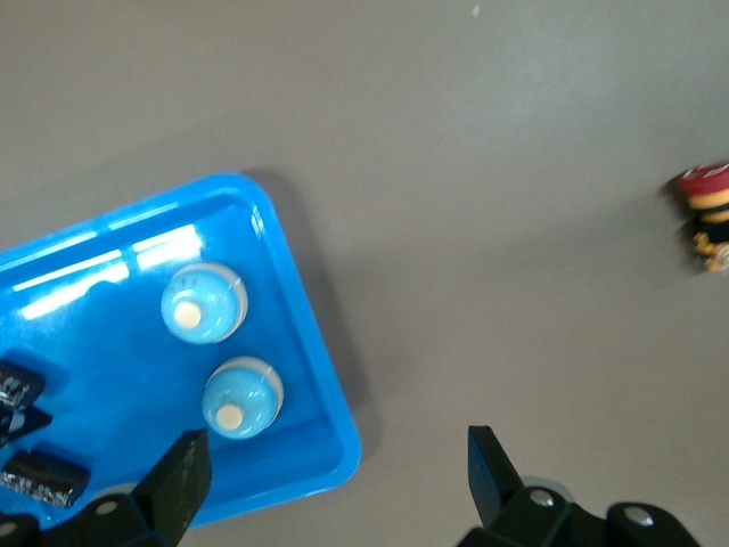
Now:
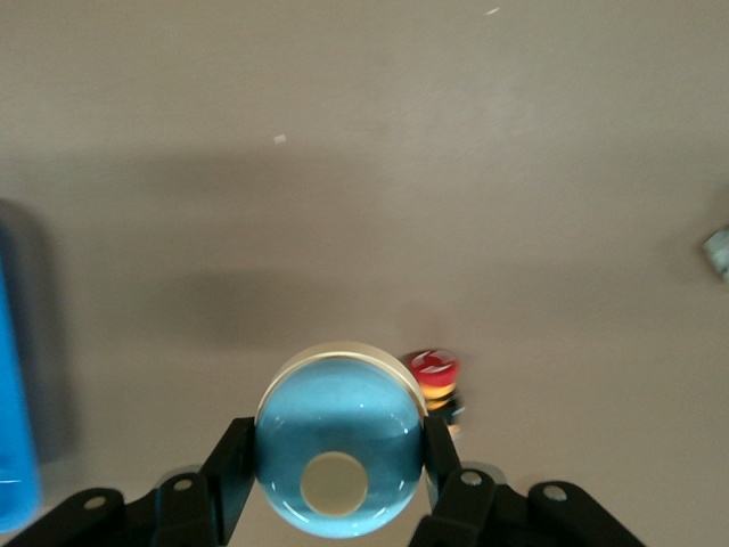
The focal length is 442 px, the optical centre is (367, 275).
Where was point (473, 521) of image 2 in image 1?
on the gripper
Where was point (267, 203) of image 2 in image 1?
[481, 79]
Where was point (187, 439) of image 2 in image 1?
[470, 352]
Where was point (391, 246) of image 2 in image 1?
[613, 74]
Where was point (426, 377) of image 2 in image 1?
[710, 182]
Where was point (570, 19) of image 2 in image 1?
out of view
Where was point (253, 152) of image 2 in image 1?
[455, 35]
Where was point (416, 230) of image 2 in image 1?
[634, 47]
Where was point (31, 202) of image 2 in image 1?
[277, 161]
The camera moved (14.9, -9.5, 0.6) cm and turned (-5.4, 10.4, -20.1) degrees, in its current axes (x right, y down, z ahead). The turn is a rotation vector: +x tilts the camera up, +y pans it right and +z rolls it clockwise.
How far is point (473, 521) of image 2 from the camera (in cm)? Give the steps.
Same point in image 1: it moves with the camera, so can't triangulate
Depth by eye: about 9.3 cm
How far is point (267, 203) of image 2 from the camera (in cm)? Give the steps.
Same point in image 1: (481, 79)
Lens distortion: small
Corrected for the turn = (481, 79) rotated by (5.4, -10.4, 20.1) degrees = (470, 76)
Shift in x = 470 - 267 = 203 px
Pixels from centre = 470 - 367 = 103 px
Depth = (focal length * move right - pixels from centre * move ahead) / shift = (442 * 14.9 - 103 * 0.6) / 203 = (6585.8 - 61.8) / 203 = 6524 / 203 = 32.1 cm
